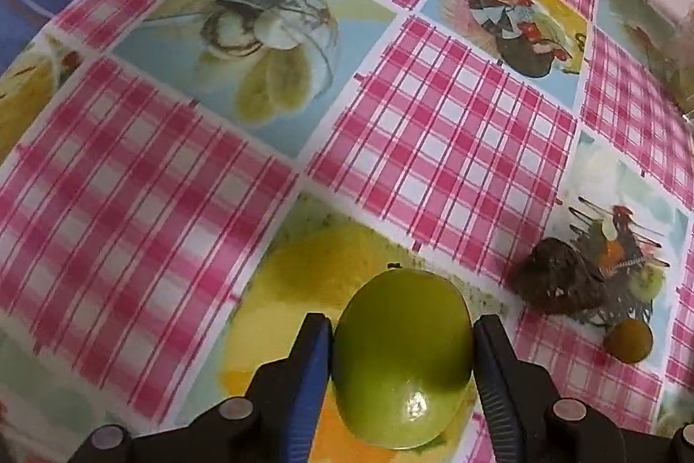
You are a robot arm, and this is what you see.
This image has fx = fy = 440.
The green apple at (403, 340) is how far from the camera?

Estimated at 10.1 cm.

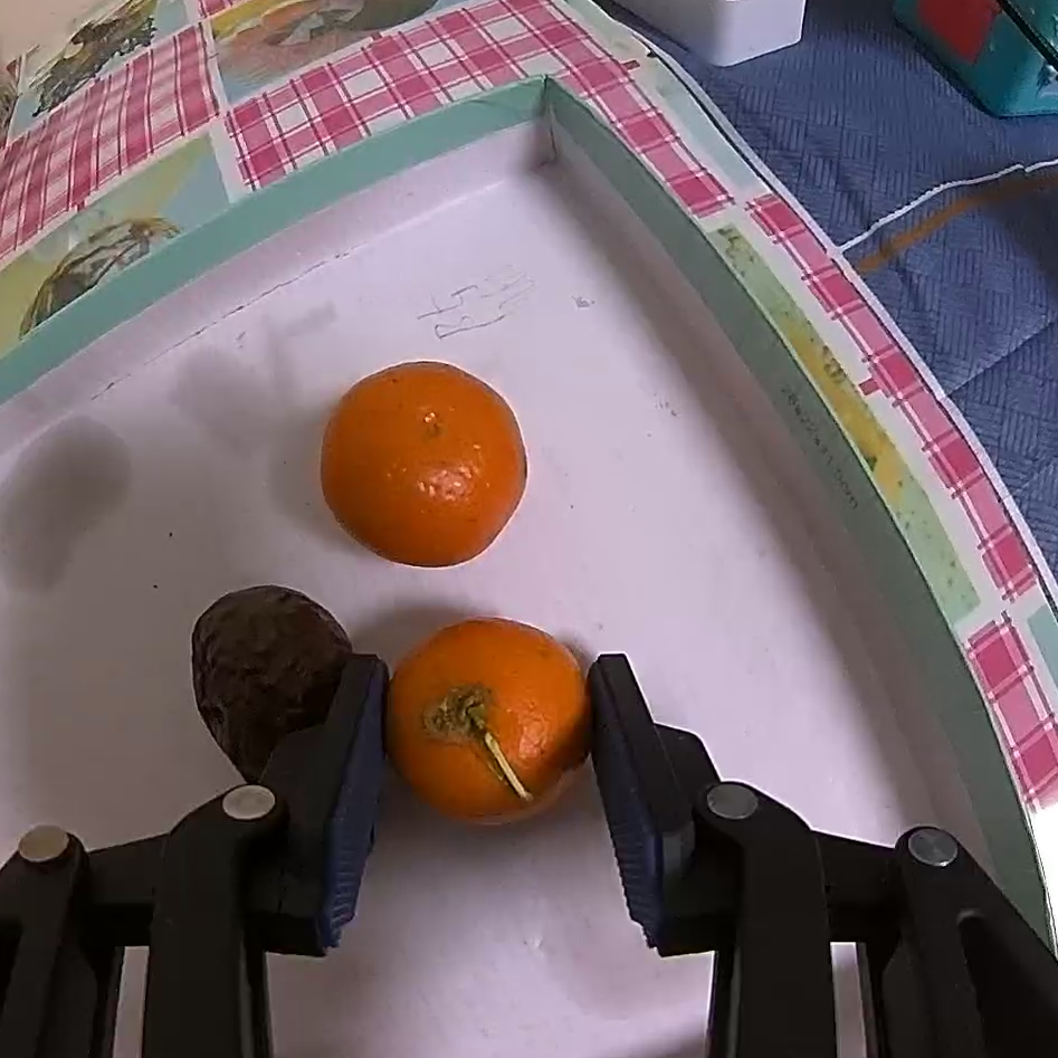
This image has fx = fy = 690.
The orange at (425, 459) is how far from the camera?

Estimated at 12.0 cm.

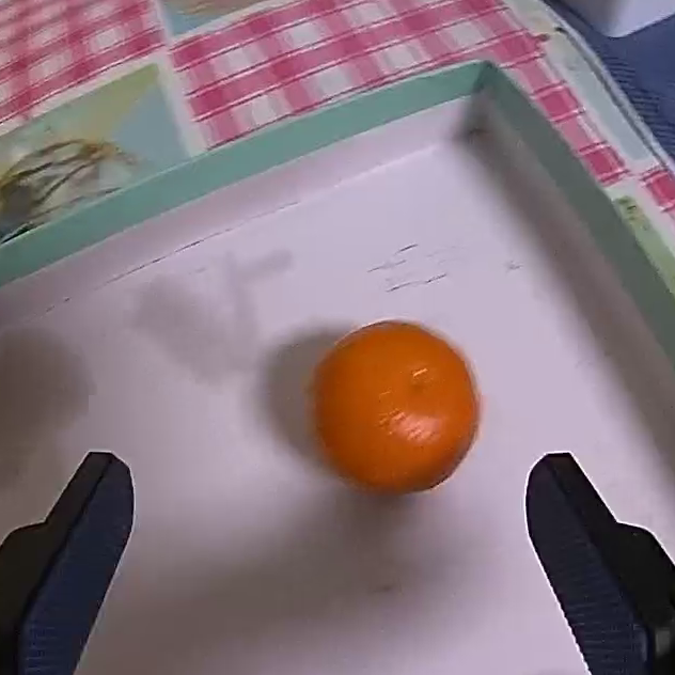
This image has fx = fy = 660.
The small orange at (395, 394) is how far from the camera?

Estimated at 13.7 cm.

